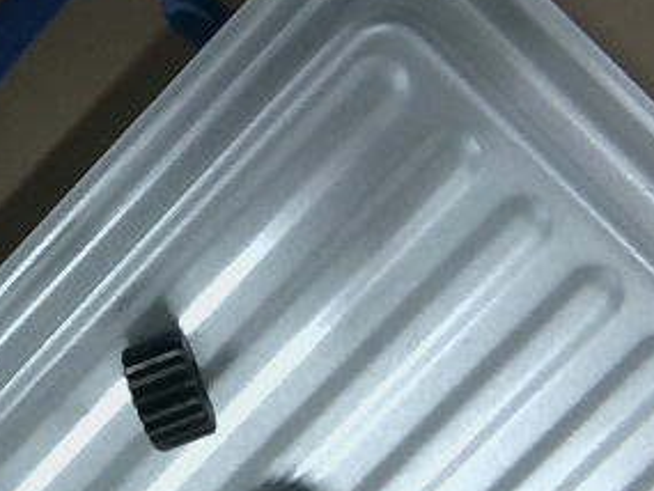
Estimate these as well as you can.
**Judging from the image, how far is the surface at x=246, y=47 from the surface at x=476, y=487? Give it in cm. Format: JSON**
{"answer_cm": 10.2}

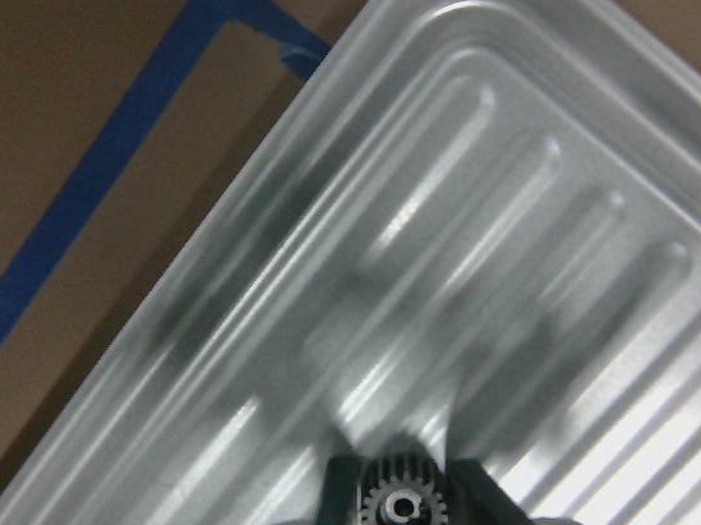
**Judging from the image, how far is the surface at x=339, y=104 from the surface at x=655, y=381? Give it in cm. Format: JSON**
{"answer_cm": 10.1}

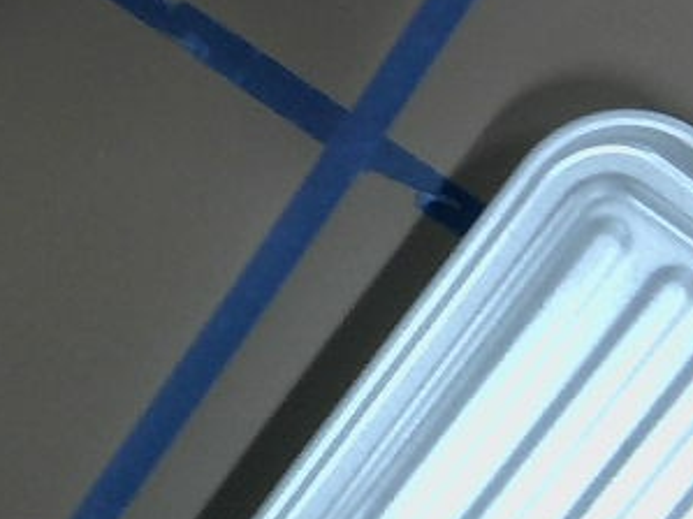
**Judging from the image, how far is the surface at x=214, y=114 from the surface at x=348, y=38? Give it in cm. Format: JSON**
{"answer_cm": 3.6}

